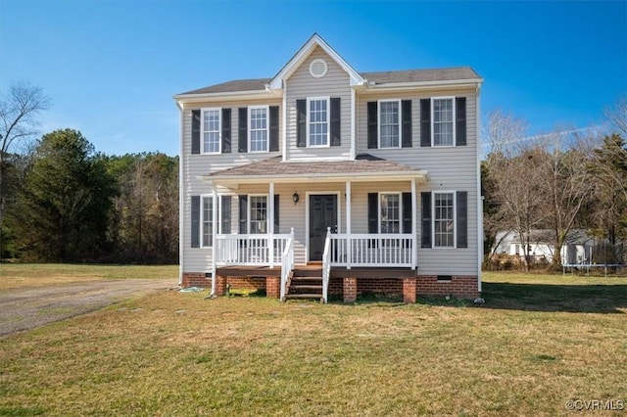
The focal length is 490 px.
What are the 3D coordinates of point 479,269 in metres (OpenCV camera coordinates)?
(4.68, 1.73, 13.80)

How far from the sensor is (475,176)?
14125 mm

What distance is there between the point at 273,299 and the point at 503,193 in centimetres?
2196

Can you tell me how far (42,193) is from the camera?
113ft

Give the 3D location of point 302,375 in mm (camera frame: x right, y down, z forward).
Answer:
(-139, 2066, 6055)

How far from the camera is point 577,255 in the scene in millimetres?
33062

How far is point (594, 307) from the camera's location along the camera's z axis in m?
12.5

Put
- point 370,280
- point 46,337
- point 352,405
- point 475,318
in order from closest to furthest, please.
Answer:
point 352,405 → point 46,337 → point 475,318 → point 370,280

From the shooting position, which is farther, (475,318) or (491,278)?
(491,278)

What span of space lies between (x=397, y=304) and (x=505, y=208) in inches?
824

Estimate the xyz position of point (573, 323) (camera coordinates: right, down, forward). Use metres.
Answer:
(5.27, 2.33, 9.92)

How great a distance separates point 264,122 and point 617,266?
76.2ft

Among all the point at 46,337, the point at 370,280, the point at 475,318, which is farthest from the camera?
the point at 370,280

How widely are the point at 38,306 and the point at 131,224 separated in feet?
93.5

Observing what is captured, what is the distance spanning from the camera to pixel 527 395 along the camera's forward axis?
5340 millimetres

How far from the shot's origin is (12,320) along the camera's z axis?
32.7 feet

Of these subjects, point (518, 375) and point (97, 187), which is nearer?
point (518, 375)

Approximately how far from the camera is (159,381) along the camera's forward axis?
5820 mm

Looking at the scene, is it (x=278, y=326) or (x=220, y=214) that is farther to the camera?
(x=220, y=214)

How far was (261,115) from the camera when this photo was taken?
1548cm

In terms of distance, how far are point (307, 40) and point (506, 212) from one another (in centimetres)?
2105

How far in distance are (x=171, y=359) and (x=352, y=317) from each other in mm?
4501

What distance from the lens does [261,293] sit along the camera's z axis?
14.4m
